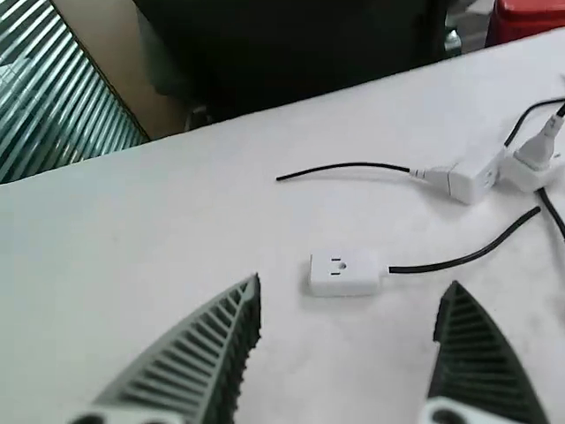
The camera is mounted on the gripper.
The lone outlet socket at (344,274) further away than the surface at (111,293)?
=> no
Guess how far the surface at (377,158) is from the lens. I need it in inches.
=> 14.8 in
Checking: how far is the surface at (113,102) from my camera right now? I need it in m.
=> 0.999 m
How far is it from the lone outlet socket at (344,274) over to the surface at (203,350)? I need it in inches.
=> 7.8 in
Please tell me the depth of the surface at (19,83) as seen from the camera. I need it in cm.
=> 71.9 cm
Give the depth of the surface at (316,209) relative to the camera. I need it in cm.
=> 35.5 cm
